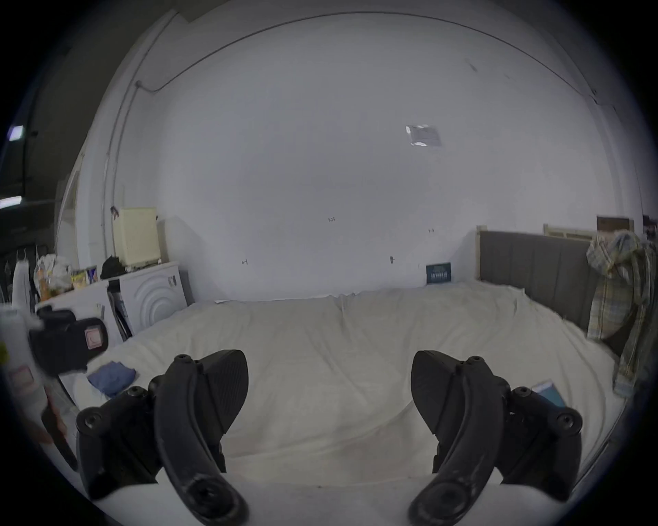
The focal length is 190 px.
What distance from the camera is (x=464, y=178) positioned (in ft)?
3.257

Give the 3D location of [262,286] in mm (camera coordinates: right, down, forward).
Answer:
(-466, 164, 1300)

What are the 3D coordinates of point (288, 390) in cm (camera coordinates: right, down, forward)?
(-10.4, 32.6, 42.5)

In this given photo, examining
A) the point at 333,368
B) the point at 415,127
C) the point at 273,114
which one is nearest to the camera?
the point at 333,368

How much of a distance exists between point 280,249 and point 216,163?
2.837 ft

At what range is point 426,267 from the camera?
112.5 cm

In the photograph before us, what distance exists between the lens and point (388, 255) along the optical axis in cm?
115.1

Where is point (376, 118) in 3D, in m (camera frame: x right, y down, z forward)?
(0.305, -0.935, 1.012)

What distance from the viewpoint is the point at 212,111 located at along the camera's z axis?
1.137m

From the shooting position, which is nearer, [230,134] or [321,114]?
[321,114]

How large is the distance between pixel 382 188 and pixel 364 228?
0.893ft

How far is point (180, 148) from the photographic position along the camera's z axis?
1230 mm

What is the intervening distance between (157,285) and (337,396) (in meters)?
1.383

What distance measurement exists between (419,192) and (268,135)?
1.077 meters

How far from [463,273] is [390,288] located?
21.29 inches

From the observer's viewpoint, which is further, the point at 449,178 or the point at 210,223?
the point at 210,223

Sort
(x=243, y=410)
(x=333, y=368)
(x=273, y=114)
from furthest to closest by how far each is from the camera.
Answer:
1. (x=273, y=114)
2. (x=333, y=368)
3. (x=243, y=410)

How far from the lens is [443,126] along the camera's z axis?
0.948 meters

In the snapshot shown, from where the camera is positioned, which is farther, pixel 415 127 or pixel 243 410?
pixel 415 127

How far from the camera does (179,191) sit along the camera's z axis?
1.294m

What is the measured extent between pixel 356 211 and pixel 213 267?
3.733ft

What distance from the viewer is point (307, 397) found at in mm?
398

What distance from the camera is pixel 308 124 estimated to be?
3.540 feet
